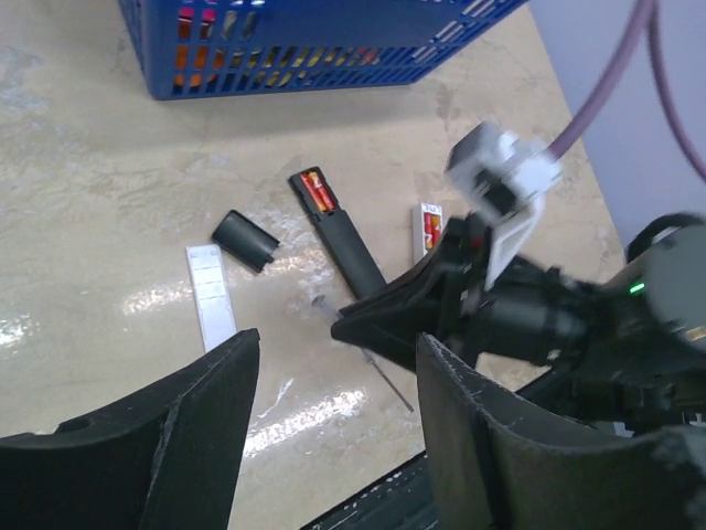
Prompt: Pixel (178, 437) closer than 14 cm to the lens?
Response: yes

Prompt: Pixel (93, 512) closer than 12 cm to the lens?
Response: yes

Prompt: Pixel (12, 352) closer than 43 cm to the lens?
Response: yes

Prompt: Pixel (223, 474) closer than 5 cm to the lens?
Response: no

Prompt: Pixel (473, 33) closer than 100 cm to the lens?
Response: yes

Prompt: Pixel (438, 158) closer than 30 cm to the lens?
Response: no

